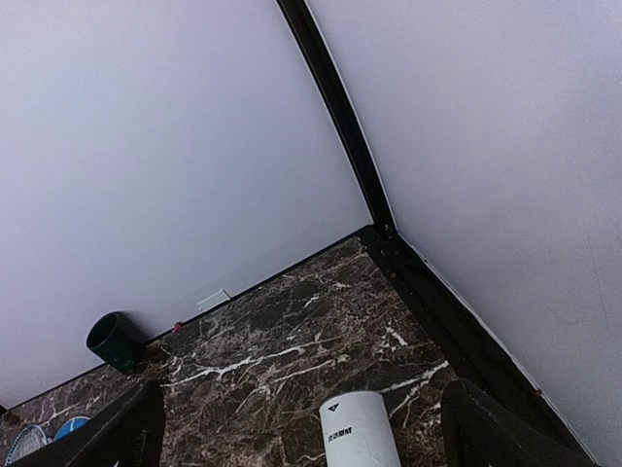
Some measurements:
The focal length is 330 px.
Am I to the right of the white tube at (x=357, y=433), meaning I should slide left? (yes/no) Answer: No.
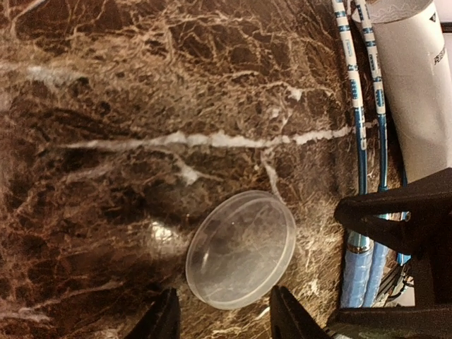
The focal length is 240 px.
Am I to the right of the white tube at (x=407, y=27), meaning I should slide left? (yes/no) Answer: No.
